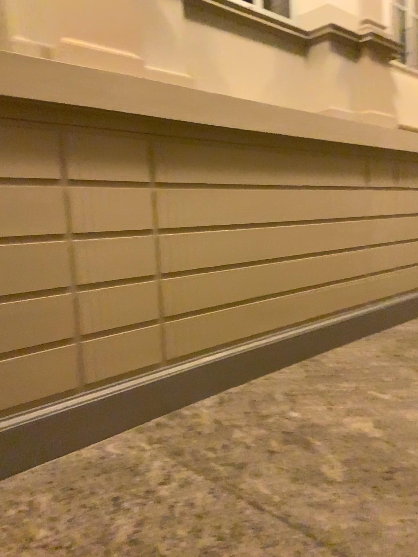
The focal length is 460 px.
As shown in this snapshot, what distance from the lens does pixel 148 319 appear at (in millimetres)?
3096

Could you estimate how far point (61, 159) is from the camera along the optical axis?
260 cm

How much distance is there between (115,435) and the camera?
9.25 ft

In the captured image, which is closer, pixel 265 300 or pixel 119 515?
pixel 119 515

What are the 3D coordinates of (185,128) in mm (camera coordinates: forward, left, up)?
(3186, 158, 993)

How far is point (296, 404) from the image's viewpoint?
314cm

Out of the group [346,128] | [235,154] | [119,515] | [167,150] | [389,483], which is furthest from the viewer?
[346,128]

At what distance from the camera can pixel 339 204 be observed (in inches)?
184

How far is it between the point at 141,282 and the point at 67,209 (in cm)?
69

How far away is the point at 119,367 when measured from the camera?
2.96 metres

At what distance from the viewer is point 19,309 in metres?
2.48

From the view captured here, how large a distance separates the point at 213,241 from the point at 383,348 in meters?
2.03

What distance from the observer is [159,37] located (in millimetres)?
3256

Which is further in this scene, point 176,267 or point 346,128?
point 346,128

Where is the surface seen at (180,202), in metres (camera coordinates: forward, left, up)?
(3.23, 0.19, 0.49)

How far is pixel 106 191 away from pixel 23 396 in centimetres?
127

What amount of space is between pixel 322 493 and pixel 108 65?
8.48 feet

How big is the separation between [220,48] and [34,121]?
213cm

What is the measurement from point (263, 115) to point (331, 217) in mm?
1399

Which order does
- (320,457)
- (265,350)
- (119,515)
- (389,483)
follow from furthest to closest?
(265,350) > (320,457) > (389,483) > (119,515)

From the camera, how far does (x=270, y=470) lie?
2.34 meters

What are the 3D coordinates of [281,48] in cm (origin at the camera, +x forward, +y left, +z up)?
(443, -70, 215)
